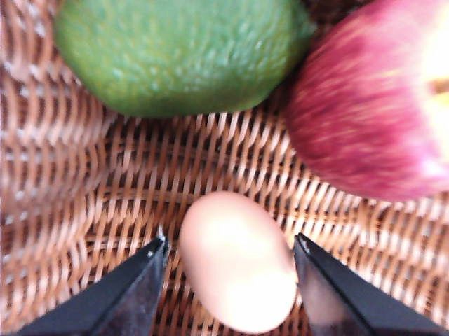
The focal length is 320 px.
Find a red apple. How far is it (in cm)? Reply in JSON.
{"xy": [367, 110], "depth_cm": 8.7}
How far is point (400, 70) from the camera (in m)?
0.084
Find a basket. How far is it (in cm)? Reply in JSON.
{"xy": [94, 178], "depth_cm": 13.7}
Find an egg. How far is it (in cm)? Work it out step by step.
Location: (237, 255)
Opposite edges: (191, 286), (284, 239)
Apparent size = √((284 - 191)² + (286 - 239)²) = 104 px
Real size ≈ 4.2 cm
Distance from the camera = focal length × real size / apparent size = 320 × 4.2 / 104 = 12.9 cm
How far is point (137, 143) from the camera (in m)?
0.142
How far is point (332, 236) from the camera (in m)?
0.164
